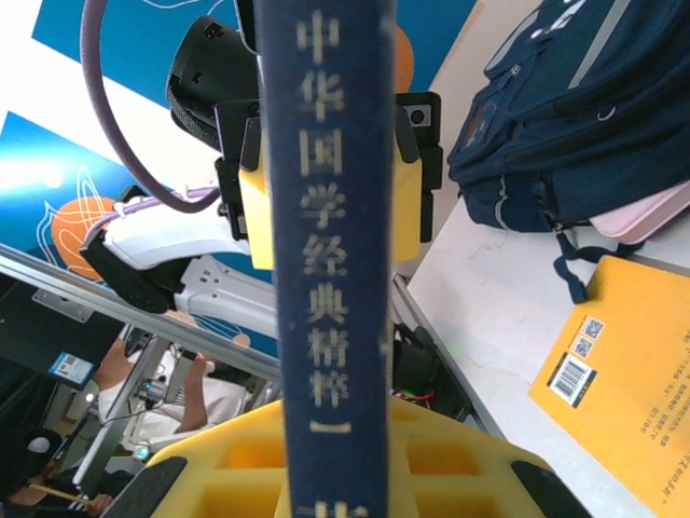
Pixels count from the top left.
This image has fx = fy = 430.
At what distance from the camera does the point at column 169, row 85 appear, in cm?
24 cm

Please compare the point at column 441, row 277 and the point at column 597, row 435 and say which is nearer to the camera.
The point at column 597, row 435

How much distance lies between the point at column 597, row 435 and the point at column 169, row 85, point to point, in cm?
37 cm

